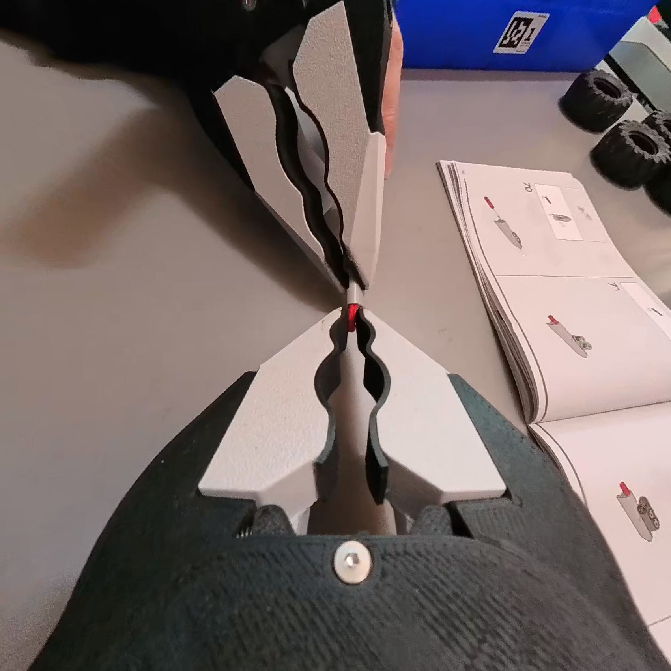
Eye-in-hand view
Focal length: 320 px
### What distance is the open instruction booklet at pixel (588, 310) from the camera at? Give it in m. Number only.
0.192

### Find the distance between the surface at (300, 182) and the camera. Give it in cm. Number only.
14.6

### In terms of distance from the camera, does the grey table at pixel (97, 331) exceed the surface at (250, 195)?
No.

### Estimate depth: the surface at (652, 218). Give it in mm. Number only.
262

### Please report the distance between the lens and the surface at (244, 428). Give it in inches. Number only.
3.1

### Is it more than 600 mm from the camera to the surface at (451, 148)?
No.

